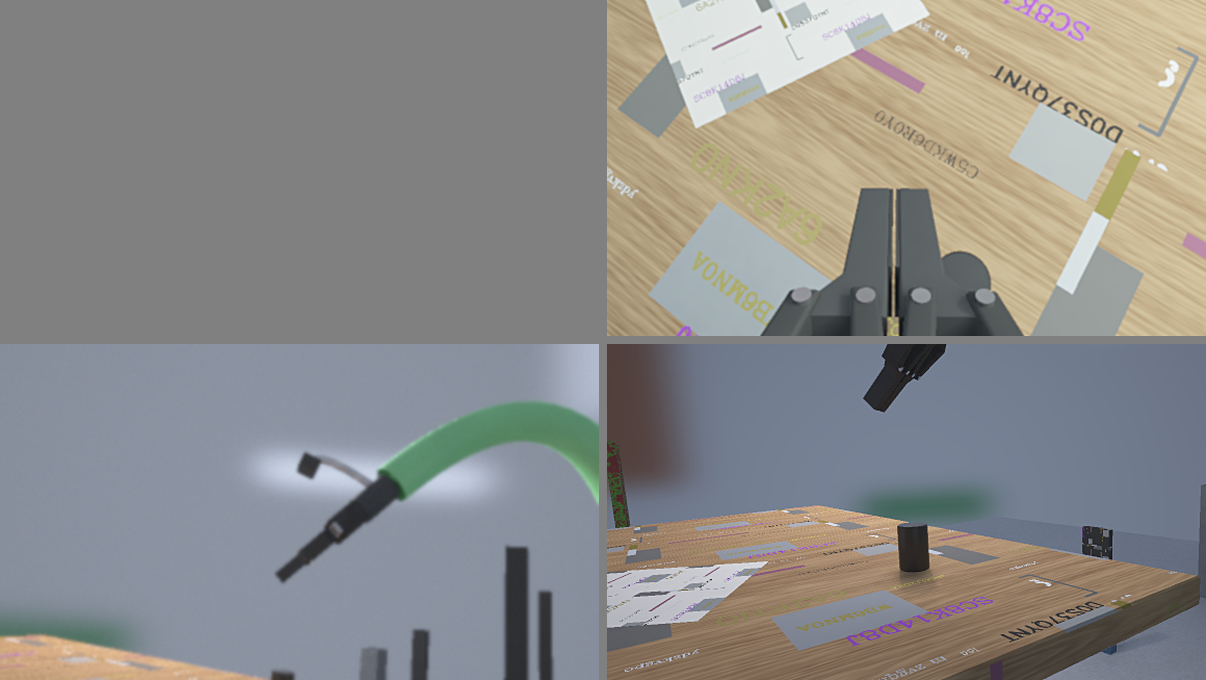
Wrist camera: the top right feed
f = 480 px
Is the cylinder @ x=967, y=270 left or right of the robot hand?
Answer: right
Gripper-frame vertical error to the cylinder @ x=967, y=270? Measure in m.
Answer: down: 0.103
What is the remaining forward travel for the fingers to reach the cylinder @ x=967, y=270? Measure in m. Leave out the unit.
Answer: 0.082
